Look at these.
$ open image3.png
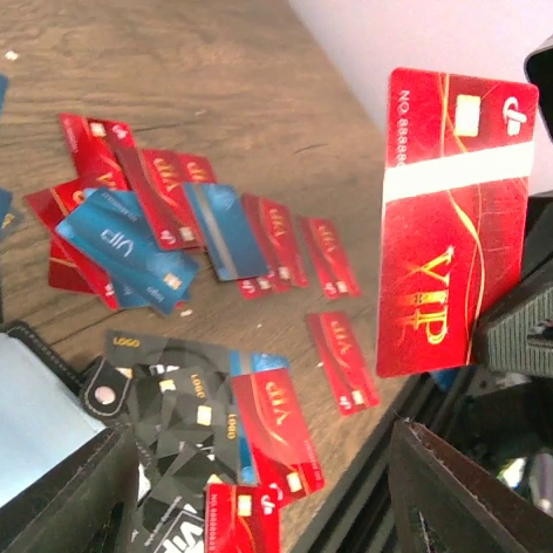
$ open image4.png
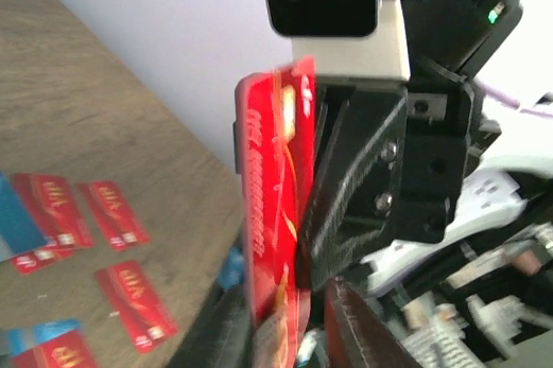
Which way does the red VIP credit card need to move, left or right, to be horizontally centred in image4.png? right
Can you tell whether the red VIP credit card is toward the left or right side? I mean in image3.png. right
